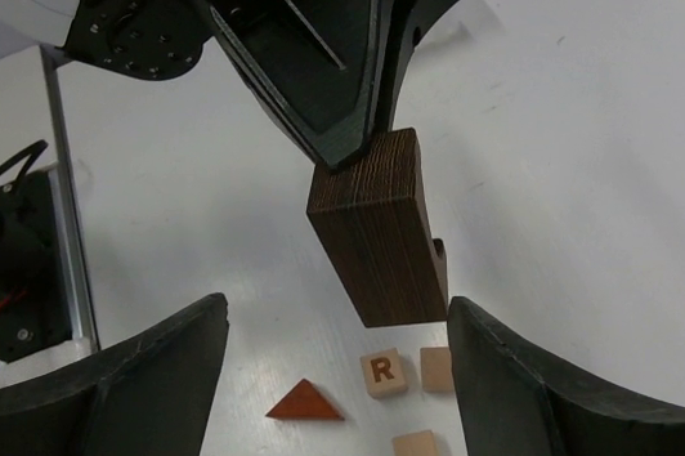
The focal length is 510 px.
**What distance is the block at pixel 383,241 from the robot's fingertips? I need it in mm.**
26

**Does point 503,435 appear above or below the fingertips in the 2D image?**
below

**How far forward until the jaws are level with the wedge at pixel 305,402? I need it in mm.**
75

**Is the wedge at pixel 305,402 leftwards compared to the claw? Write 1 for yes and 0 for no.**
1

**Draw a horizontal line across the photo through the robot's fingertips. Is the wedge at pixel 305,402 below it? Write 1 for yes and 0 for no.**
1

